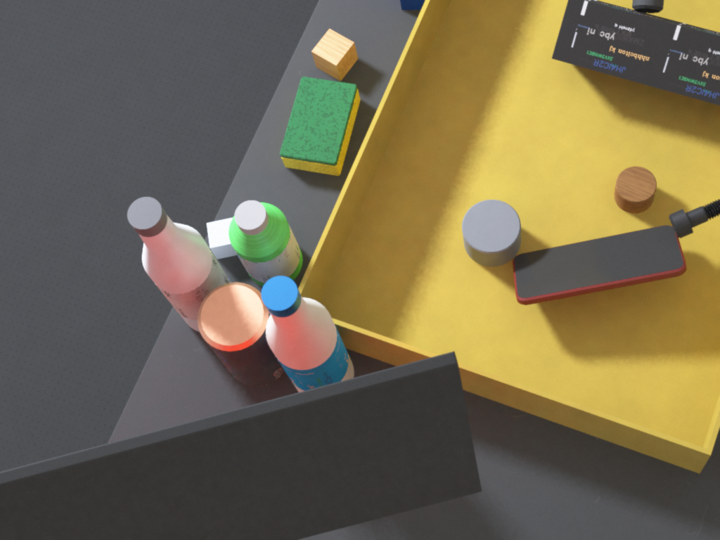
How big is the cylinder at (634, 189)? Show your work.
True size ~ 4.5 cm
Edges: (632, 212), (638, 166)
Size in the image = sqrt((638 - 632)**2 + (212 - 166)**2) = 46 px
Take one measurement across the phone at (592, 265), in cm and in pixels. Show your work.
True size ~ 15.8 cm
Edges: (515, 281), (681, 248)
Size in the image = sqrt((681 - 515)**2 + (281 - 248)**2) = 169 px
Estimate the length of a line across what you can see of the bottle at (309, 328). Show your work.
True size ~ 5.8 cm
Edges: (270, 347), (331, 319)
Size in the image = sqrt((331 - 270)**2 + (347 - 319)**2) = 67 px
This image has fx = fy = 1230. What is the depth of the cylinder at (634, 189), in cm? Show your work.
Distance from the camera = focal length * true size / size in the image = 1230 * 4.5 / 46 = 120.3 cm
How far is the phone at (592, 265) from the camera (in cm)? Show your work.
Distance from the camera = focal length * true size / size in the image = 1230 * 15.8 / 169 = 115.0 cm
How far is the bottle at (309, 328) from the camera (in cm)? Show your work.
Distance from the camera = focal length * true size / size in the image = 1230 * 5.8 / 67 = 106.5 cm
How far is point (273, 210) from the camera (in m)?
1.18
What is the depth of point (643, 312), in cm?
118.7
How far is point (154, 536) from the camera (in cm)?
88.7
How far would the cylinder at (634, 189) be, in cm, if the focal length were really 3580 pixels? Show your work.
Distance from the camera = focal length * true size / size in the image = 3580 * 4.5 / 46 = 350.2 cm
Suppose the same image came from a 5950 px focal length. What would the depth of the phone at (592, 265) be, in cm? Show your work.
Distance from the camera = focal length * true size / size in the image = 5950 * 15.8 / 169 = 556.3 cm
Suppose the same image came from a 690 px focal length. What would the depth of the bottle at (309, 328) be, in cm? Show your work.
Distance from the camera = focal length * true size / size in the image = 690 * 5.8 / 67 = 59.7 cm
